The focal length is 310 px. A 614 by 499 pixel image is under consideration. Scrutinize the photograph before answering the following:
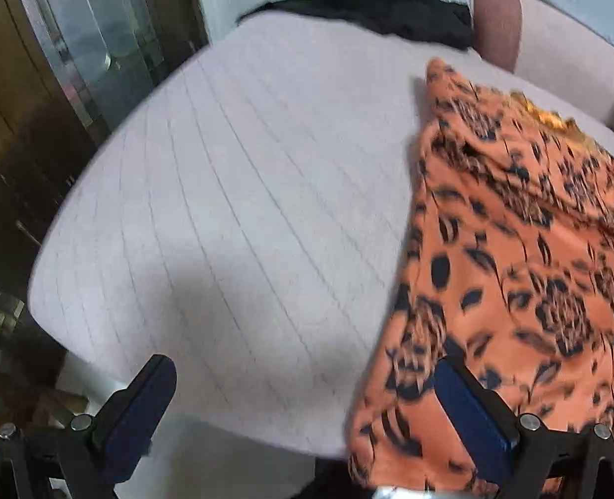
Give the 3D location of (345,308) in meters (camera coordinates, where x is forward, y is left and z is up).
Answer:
(0.205, -0.027, -0.040)

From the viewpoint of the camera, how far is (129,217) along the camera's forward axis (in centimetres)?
26.5

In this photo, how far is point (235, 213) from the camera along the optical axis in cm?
25.3

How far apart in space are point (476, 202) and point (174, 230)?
0.885ft

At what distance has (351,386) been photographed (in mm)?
178

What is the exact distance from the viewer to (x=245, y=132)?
1.029ft

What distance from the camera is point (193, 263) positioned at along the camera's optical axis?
0.760ft

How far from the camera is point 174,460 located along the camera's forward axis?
51.1 cm

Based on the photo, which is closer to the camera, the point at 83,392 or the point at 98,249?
the point at 98,249

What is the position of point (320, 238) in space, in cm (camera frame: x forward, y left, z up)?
(23.5, -1.0, 0.9)

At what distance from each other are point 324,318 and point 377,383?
0.057 metres

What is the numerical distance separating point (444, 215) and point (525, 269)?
0.085 m

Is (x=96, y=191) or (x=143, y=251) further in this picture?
(x=96, y=191)

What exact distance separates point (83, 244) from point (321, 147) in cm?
26.8

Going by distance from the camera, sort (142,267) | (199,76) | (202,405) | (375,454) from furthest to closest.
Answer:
(199,76) → (142,267) → (202,405) → (375,454)

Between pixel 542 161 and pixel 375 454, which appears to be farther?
pixel 542 161

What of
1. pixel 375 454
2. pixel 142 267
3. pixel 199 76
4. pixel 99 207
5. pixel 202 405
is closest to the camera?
pixel 375 454

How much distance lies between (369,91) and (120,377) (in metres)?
0.417

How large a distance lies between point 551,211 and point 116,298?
0.432 meters

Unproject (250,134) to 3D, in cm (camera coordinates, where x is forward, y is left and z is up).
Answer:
(31.2, 6.1, 12.7)

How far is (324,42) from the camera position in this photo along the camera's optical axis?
45.8cm

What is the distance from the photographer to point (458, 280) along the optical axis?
0.202m

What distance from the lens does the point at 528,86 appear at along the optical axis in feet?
1.434
